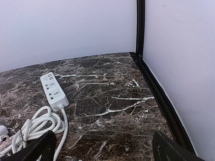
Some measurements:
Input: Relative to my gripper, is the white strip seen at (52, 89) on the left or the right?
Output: Left
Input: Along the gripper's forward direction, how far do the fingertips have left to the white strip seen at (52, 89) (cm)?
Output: 20.2 cm
